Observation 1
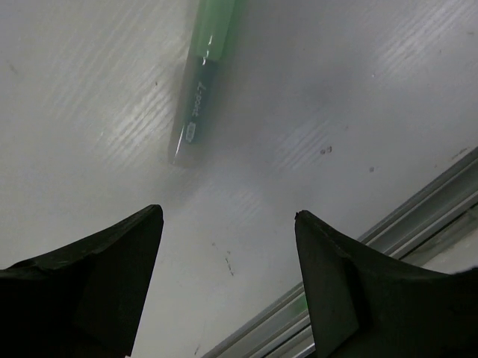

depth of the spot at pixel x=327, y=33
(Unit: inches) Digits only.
7.1
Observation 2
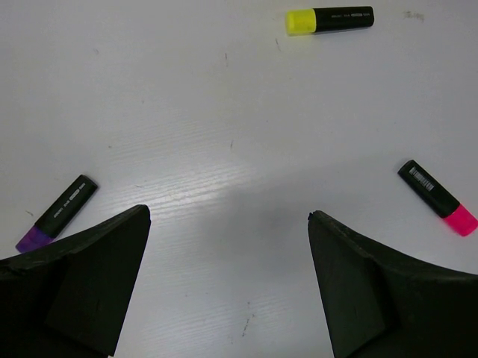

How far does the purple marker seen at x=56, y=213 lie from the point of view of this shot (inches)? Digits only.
12.5
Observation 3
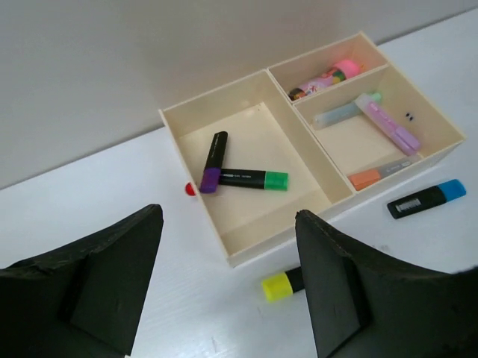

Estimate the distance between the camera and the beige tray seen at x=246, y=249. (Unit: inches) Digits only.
12.7
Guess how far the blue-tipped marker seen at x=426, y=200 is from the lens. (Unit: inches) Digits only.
15.4
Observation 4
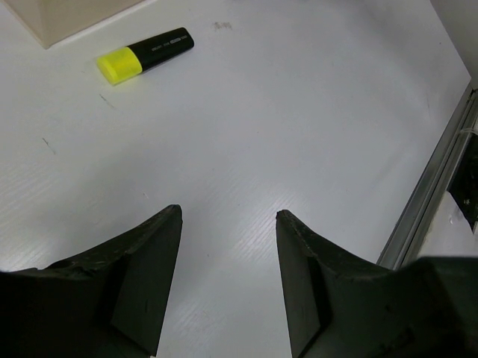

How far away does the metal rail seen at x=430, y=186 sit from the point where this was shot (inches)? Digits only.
20.9
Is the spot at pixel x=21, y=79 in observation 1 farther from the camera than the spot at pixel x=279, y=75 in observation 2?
nope
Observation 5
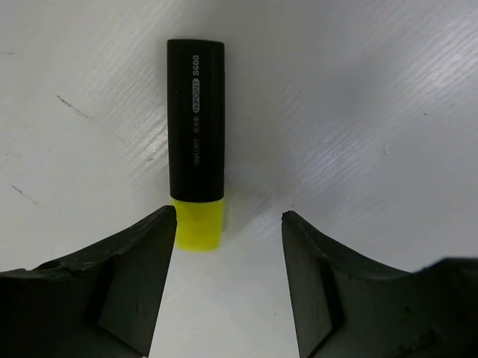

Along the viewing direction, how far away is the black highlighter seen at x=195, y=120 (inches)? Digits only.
5.2
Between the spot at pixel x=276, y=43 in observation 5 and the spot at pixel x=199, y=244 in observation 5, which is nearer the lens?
spot at pixel x=276, y=43 in observation 5
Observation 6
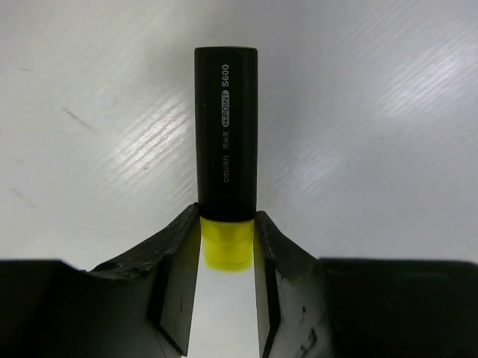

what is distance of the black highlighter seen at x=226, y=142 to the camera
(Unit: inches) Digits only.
4.8
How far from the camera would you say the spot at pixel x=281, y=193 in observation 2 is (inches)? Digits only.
13.4
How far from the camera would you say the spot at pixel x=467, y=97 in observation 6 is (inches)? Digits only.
6.1
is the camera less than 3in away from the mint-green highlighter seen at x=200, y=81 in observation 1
nope
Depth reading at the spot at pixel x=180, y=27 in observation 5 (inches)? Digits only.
5.0
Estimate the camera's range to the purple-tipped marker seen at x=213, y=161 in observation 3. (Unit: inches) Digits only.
16.5
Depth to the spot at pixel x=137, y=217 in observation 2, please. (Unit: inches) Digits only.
5.3
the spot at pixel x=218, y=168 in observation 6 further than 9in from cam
nope
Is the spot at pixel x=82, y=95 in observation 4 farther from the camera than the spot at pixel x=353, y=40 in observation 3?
nope
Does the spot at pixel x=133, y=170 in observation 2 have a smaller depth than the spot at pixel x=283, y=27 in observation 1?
nope
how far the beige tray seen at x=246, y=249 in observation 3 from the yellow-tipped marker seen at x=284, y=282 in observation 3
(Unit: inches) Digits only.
2.8
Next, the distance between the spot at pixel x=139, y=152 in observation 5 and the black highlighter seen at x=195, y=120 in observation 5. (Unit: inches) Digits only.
1.6
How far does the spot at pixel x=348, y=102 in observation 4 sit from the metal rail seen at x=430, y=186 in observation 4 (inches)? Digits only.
9.3
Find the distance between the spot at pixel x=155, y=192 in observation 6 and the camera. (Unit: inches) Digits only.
6.8
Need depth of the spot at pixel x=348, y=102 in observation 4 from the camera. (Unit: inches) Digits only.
17.7
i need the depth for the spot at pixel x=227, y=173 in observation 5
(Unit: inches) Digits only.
6.2
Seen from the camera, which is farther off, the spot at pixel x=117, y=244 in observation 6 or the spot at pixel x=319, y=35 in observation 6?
spot at pixel x=117, y=244 in observation 6
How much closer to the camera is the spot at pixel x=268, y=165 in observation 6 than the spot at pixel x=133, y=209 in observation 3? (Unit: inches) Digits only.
9.8
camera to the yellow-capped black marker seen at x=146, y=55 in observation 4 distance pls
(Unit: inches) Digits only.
11.2
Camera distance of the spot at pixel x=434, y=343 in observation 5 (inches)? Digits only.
1.5
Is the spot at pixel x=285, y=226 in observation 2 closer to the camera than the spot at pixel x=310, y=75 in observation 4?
yep
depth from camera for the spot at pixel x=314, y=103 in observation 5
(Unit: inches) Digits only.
5.5
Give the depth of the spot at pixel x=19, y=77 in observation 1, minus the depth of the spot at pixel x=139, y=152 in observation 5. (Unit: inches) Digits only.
1.1
